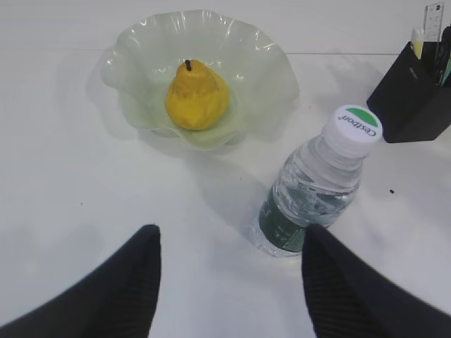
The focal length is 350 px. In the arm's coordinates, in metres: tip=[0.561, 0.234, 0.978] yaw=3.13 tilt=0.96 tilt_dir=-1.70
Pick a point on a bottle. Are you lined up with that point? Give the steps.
Bottle: pixel (317, 183)
Going straight down, the gripper lands at: (185, 335)
Gap right in the image: about 0.075 m
Gap up in the image: about 0.083 m
Image right, in the arm's axes = (cos(yaw), sin(yaw)) = (cos(3.13), sin(3.13)) = (-1.000, 0.012)
Image up, in the arm's axes = (-sin(yaw), cos(yaw)) = (-0.012, -1.000)
Move = gap right * image right + gap up * image up = 0.075 * (-1.000, 0.012) + 0.083 * (-0.012, -1.000) = (-0.076, -0.082) m
Goal = tip + move = (0.561, 0.234) + (-0.076, -0.082) = (0.485, 0.152) m
Length of the move = sqrt((-0.076)^2 + (-0.082)^2) = 0.112 m
Lined up (within 0.02 m)? 0.112 >= 0.02, so no
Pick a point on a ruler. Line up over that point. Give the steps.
Ruler: pixel (431, 16)
Going straight down, the gripper lands at: (185, 335)
Gap right in the image: about 0.240 m
Gap up in the image: about 0.313 m
Image right, in the arm's axes = (cos(yaw), sin(yaw)) = (cos(3.13), sin(3.13)) = (-1.000, 0.012)
Image up, in the arm's axes = (-sin(yaw), cos(yaw)) = (-0.012, -1.000)
Move = gap right * image right + gap up * image up = 0.240 * (-1.000, 0.012) + 0.313 * (-0.012, -1.000) = (-0.244, -0.310) m
Goal = tip + move = (0.561, 0.234) + (-0.244, -0.310) = (0.317, -0.076) m
Length of the move = sqrt((-0.244)^2 + (-0.310)^2) = 0.395 m
Already lined up (within 0.02 m)? 0.395 >= 0.02, so no
